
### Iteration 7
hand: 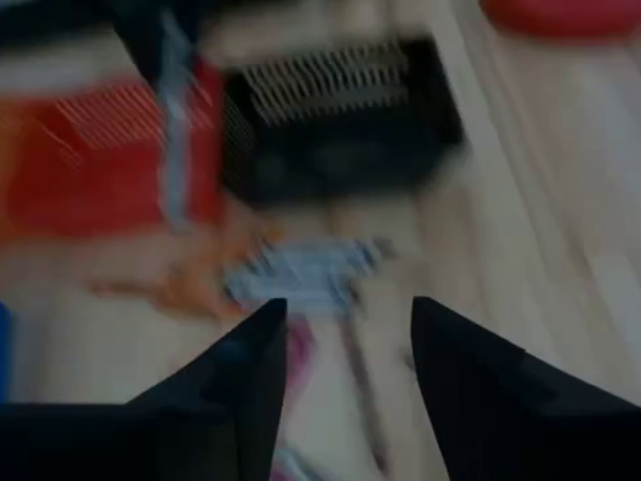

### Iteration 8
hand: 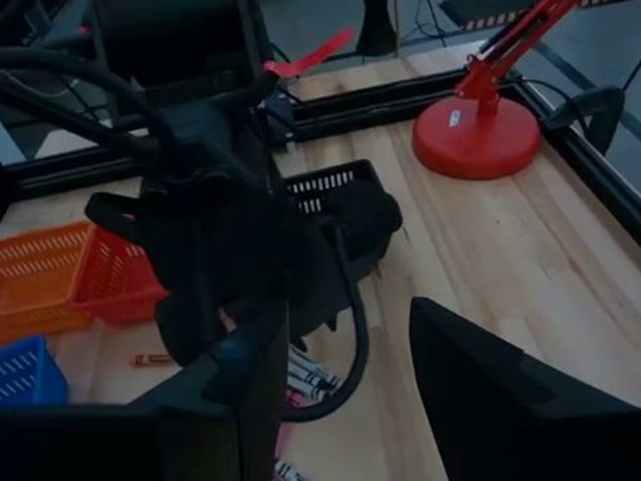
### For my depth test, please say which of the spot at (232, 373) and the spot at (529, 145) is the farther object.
the spot at (529, 145)

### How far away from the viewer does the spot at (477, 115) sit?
~21.2 inches

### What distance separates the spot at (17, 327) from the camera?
~16.0 inches

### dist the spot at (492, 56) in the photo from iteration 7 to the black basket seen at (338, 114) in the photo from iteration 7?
~5.3 inches

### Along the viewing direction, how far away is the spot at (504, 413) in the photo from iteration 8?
~2.5 inches

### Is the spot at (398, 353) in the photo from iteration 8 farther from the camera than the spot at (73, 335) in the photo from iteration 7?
yep

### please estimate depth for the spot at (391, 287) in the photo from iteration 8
~16.5 inches

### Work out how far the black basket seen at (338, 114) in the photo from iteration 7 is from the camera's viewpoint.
~13.5 inches

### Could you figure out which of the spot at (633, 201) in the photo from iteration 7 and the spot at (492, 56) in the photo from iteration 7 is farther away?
the spot at (492, 56) in the photo from iteration 7

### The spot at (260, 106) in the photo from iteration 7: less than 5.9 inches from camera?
nope

